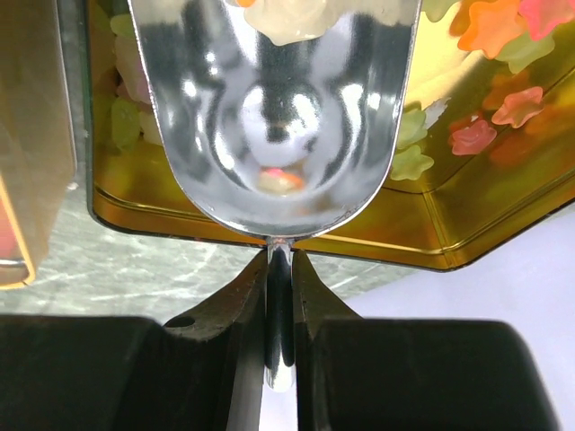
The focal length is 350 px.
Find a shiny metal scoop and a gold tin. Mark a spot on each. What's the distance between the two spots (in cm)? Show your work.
Shiny metal scoop: at (278, 134), depth ≈ 9.9 cm
Gold tin: at (440, 220), depth ≈ 20.3 cm
Difference in the image plane ≈ 9.2 cm
Depth difference = 20.3 - 9.9 = 10.4 cm
Distance = √(difference in the image plane² + depth difference²) = √(9.2² + 10.4²) = 13.9 cm
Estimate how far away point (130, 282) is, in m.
0.277
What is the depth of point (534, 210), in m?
0.149
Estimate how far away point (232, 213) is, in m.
0.104
